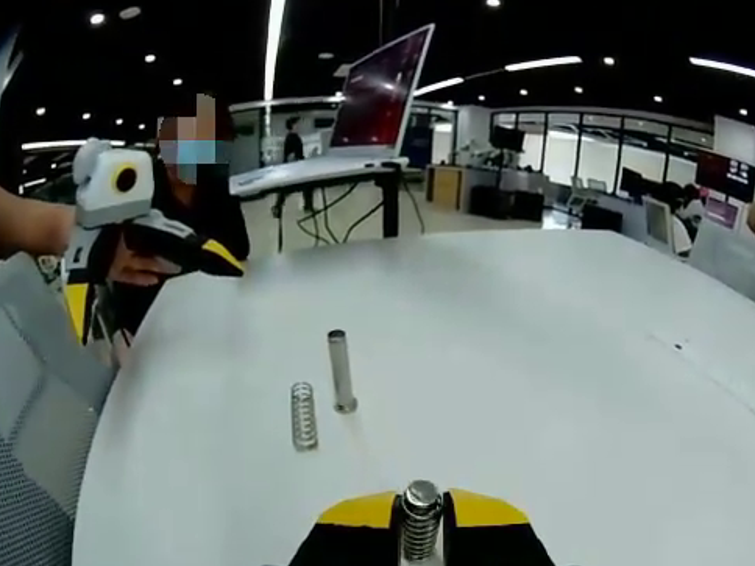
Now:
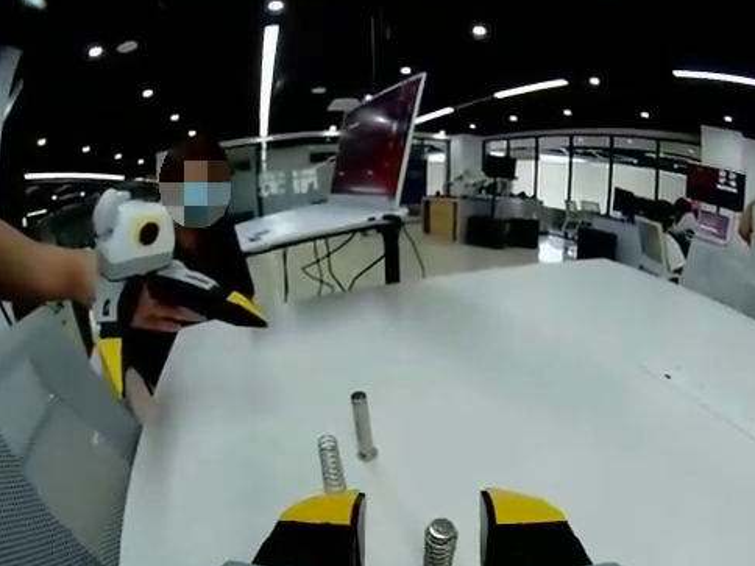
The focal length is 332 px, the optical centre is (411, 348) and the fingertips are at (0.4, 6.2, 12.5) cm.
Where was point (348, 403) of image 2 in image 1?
[326, 344]
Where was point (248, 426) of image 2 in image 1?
[222, 373]
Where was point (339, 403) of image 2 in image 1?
[320, 350]
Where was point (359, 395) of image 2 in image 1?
[338, 333]
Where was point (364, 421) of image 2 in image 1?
[343, 367]
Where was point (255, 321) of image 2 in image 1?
[232, 270]
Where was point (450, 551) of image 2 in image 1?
[432, 524]
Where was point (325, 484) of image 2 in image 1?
[294, 436]
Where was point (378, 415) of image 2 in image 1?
[360, 365]
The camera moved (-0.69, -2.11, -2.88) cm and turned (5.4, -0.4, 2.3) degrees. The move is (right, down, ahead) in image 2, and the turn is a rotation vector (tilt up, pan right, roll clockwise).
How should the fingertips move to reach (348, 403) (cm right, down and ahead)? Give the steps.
Same point in image 1: (326, 344)
Lens distortion: too large to triangulate
Depth ≈ 31.9 cm
Right of the camera = (x − centre x) × depth ÷ focal length = (348 − 411) × 31.9 ÷ 332 = -6.1 cm
Down from the camera = (y − centre y) × depth ÷ focal length = (403 − 348) × 31.9 ÷ 332 = 5.3 cm
From the fingertips = (right, down, depth) − fingertips = (-6.1, 5.3, 31.9) − (0.4, 6.2, 12.5) = (-6.5, -0.9, 19.4) cm
Between the fingers? no
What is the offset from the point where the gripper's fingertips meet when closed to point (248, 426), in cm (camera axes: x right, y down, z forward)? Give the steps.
Same point in image 1: (222, 373)
Lens distortion: too large to triangulate
Depth ≈ 28.4 cm
Right of the camera ≈ -15.5 cm
Down from the camera ≈ 7.5 cm
From the fingertips = (right, down, depth) − fingertips = (-15.5, 7.5, 28.4) − (0.4, 6.2, 12.5) = (-15.9, 1.3, 15.9) cm
Between the fingers? no
